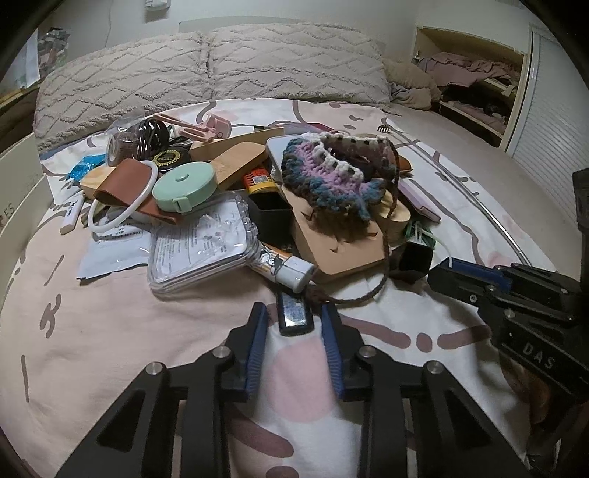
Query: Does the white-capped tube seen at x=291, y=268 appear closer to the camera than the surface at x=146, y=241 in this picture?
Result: Yes
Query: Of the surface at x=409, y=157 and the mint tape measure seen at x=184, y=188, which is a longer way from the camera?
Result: I think the surface at x=409, y=157.
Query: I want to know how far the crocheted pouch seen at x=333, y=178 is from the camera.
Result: Roughly 12.7 cm.
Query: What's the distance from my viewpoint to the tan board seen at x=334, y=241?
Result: Its depth is about 13.3 cm.
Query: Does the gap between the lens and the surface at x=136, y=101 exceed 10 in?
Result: Yes
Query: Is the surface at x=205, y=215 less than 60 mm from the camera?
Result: No
